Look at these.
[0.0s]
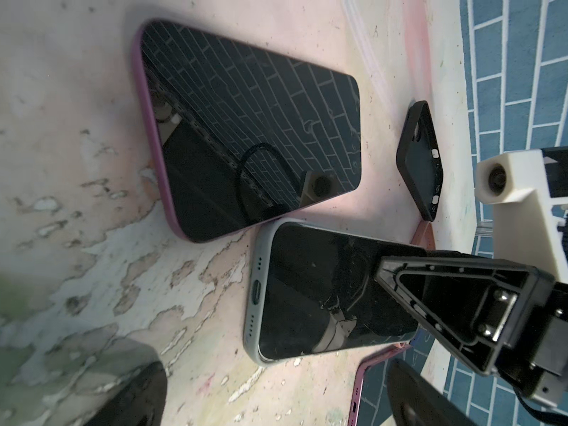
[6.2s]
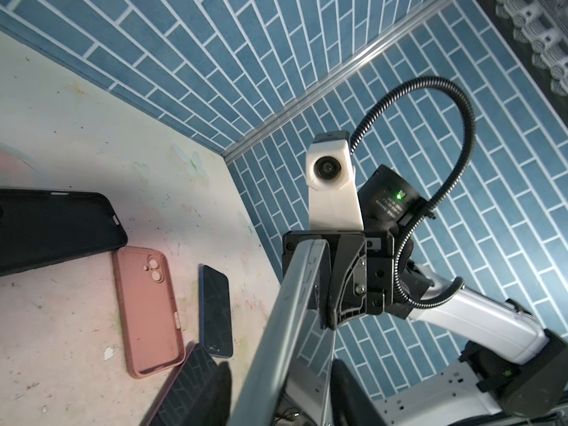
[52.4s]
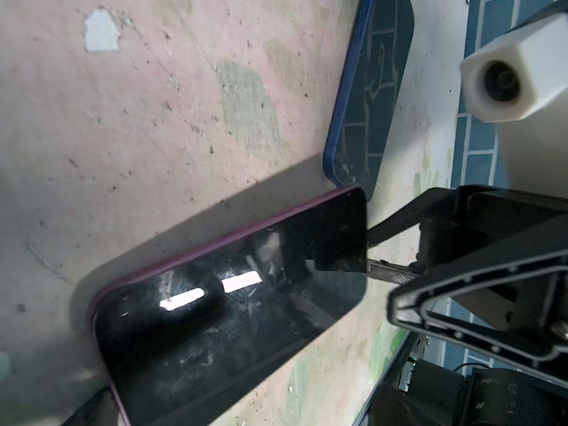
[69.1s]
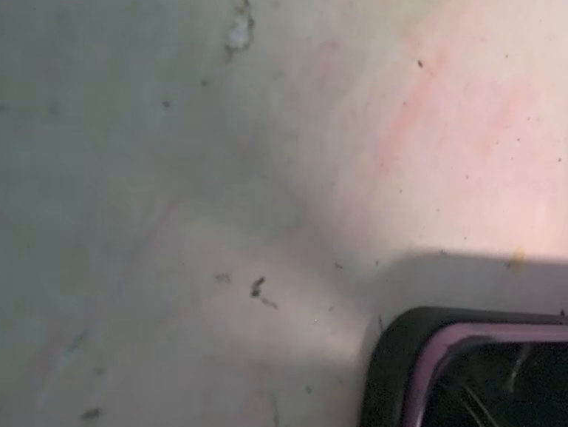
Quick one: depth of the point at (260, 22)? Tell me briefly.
It's about 0.081 m away.

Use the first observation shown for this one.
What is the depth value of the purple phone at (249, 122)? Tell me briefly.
0.109 m, roughly.

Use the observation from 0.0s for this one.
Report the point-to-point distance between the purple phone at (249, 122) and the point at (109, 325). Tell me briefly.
That's roughly 0.092 m.

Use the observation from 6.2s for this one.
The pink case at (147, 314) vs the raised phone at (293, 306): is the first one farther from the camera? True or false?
True

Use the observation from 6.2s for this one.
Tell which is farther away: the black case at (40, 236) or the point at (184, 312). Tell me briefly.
Probably the point at (184, 312).

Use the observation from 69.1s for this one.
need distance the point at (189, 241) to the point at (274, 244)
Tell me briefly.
Best guess: 0.013 m.

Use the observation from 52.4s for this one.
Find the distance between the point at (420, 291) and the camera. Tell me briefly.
Close to 0.120 m.

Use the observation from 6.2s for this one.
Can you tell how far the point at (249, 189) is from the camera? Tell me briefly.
Roughly 0.874 m from the viewpoint.

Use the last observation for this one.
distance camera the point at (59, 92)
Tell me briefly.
0.070 m from the camera.

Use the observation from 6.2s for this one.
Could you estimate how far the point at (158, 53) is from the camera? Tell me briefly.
About 0.470 m from the camera.

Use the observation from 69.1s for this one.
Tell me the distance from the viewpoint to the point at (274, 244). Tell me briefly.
Roughly 0.084 m from the viewpoint.

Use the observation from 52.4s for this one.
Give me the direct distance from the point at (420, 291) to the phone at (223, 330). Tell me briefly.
approx 0.082 m

